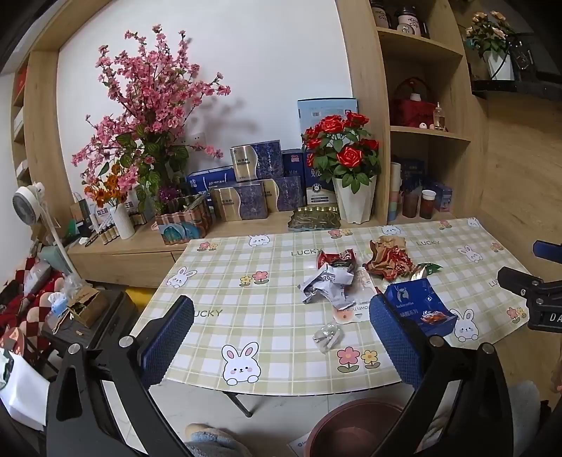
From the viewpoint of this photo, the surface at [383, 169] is 68.5 centimetres away.
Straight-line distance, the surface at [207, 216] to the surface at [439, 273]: 92.6 centimetres.
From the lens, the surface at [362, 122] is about 63.1 centimetres away.
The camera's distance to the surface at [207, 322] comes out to 44.2 centimetres.
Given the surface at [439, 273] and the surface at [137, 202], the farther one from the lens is the surface at [137, 202].
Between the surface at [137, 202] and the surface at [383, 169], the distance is 129.0 centimetres.
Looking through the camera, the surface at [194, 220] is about 81.9 centimetres away.
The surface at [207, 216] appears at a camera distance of 94.7 centimetres.
